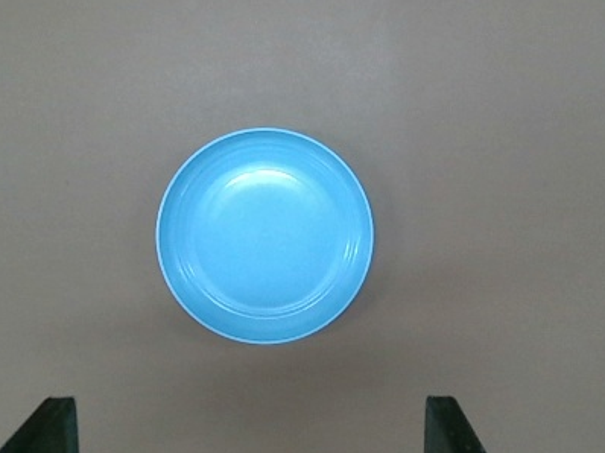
jaw tip to the blue plate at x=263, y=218 distance: 0.391 metres.
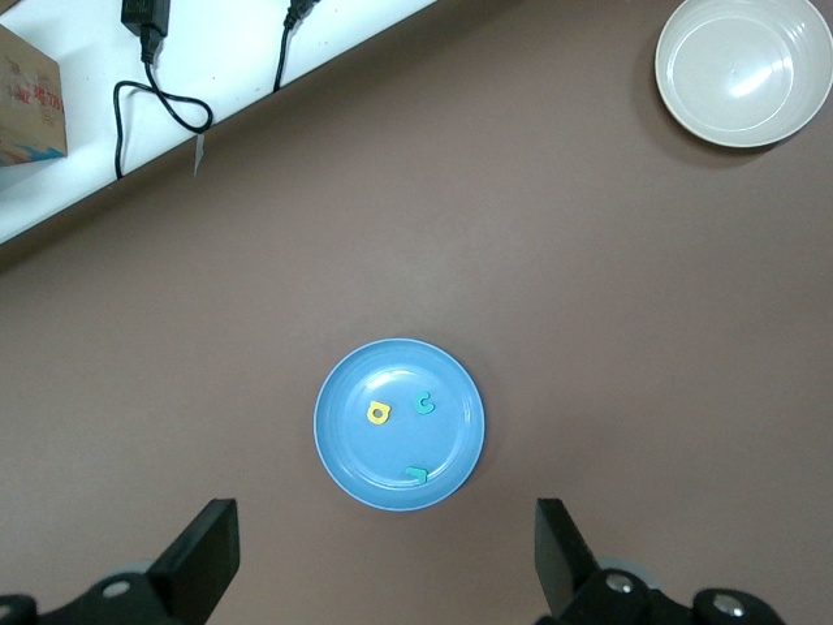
jaw tip to the blue plate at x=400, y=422 distance: 0.437 metres.
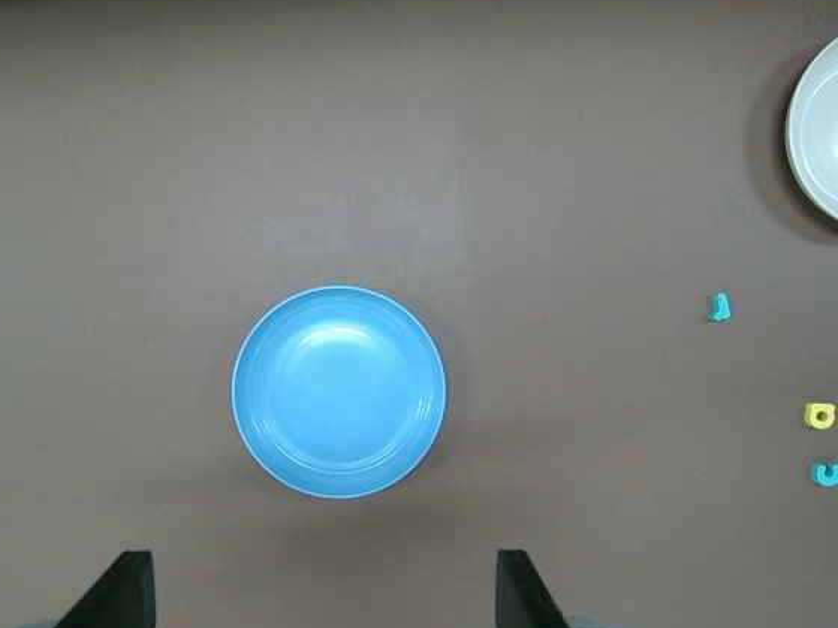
jaw tip to the blue plate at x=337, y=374 distance: 0.391 metres.
